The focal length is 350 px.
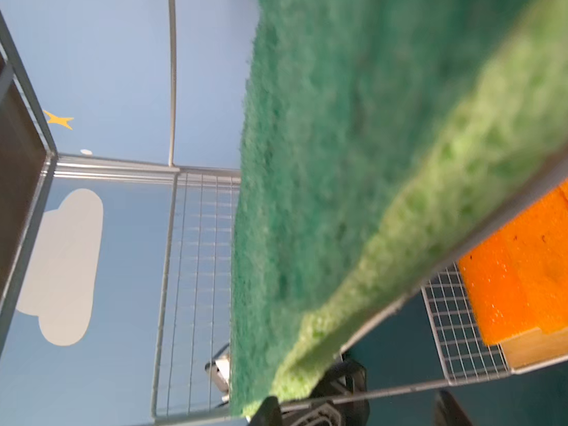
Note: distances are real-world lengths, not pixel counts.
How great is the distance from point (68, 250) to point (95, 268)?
63 millimetres

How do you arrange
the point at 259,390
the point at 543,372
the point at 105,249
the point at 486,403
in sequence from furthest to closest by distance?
the point at 105,249
the point at 486,403
the point at 543,372
the point at 259,390

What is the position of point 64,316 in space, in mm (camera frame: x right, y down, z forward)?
(-435, 198, 802)

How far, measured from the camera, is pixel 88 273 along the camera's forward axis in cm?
83.8

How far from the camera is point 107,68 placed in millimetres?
616

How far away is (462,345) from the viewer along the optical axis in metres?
0.38

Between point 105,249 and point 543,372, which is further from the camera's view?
point 105,249

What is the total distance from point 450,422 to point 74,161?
0.97 metres

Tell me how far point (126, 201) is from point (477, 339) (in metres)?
0.81

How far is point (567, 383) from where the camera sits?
25.3cm

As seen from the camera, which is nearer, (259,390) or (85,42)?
(259,390)

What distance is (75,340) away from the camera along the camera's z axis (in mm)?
793

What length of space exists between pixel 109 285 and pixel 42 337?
0.454ft

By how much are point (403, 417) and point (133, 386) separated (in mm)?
567

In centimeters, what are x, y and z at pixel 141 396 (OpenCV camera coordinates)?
(-28.7, 35.6, 78.3)

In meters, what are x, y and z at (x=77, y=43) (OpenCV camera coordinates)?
(-0.287, -0.225, 0.567)

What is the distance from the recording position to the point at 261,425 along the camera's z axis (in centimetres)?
8.1

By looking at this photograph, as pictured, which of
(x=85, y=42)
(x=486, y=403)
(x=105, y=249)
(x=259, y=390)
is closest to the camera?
(x=259, y=390)

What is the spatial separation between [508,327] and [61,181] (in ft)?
3.06

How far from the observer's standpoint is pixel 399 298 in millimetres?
82

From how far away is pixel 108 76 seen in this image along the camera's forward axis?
63.0 cm

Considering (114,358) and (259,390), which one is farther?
(114,358)

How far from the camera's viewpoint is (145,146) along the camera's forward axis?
85.0 cm
